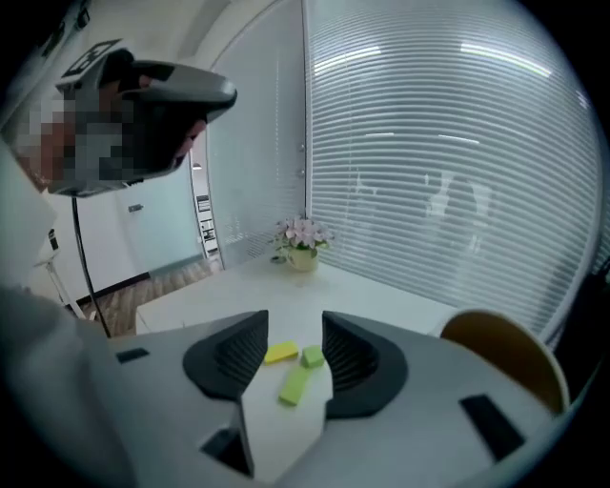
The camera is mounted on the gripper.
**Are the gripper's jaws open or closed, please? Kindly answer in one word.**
Open

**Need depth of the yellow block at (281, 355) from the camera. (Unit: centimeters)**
About 22.1 centimetres

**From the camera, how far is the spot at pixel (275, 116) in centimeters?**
About 52.2 centimetres

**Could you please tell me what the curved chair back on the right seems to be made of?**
It seems to be made of wood.

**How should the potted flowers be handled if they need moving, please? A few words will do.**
Hold the pot gently, keeping it upright.

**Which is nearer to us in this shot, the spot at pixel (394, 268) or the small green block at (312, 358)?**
The small green block at (312, 358)

